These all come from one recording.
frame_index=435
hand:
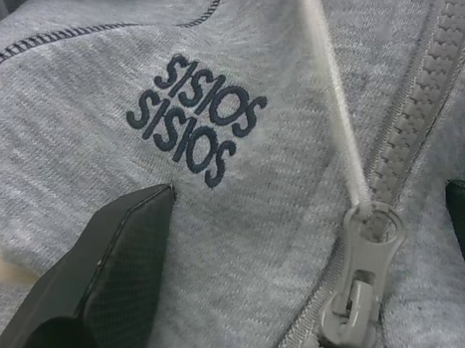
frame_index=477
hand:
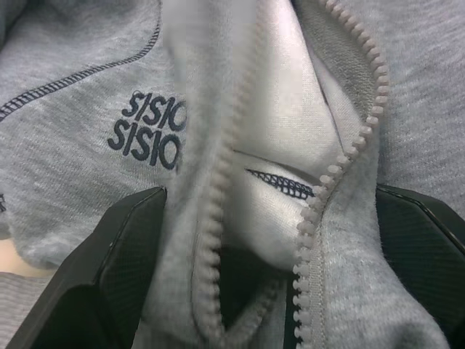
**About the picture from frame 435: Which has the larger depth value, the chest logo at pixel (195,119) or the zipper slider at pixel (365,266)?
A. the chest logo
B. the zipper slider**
A. the chest logo

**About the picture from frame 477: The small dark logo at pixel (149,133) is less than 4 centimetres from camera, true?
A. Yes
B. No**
B. No

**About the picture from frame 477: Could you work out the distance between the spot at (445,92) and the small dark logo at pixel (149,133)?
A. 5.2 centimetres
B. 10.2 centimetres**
B. 10.2 centimetres

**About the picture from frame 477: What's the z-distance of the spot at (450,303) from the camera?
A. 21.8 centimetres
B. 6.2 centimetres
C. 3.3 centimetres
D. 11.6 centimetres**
B. 6.2 centimetres

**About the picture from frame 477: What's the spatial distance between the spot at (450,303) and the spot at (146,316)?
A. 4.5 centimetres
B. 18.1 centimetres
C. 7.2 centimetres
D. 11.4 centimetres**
C. 7.2 centimetres

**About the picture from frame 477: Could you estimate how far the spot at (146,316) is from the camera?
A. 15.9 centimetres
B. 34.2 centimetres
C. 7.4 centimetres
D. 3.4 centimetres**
C. 7.4 centimetres

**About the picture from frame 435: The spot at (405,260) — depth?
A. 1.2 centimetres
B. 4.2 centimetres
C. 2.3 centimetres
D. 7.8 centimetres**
D. 7.8 centimetres

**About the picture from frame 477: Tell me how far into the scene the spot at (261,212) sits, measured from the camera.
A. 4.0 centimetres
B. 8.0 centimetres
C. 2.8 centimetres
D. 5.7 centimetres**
B. 8.0 centimetres

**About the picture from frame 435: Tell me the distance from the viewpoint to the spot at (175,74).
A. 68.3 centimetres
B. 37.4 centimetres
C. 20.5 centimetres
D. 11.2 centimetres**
D. 11.2 centimetres

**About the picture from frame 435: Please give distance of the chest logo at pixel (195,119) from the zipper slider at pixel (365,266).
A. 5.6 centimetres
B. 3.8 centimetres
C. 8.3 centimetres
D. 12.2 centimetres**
A. 5.6 centimetres

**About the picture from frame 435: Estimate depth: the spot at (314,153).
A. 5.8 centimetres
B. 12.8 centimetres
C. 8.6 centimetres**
C. 8.6 centimetres

